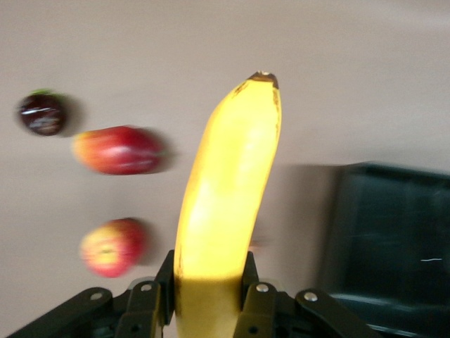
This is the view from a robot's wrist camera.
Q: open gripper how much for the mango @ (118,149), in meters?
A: 0.06 m
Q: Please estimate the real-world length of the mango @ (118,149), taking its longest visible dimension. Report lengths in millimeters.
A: 121 mm
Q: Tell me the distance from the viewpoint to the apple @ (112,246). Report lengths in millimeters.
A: 346 mm
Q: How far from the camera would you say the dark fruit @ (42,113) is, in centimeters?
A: 36 cm
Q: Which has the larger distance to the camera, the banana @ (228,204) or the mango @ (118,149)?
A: the mango
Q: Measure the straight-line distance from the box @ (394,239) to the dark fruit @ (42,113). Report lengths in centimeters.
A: 50 cm
